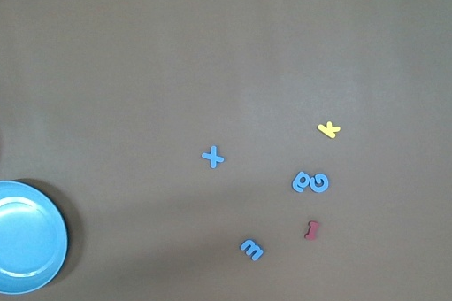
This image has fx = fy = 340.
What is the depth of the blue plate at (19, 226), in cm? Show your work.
Actual span ≈ 19.6 cm
Edge pixels: (19, 182), (19, 293)
Span in the image = 293 − 182 = 111 px
Distance from the camera = focal length × actual span / span in the image = 340 × 19.6 / 111 = 60.0 cm
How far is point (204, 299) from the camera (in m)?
0.615
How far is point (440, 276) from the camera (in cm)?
60.8
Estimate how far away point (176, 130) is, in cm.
58.2
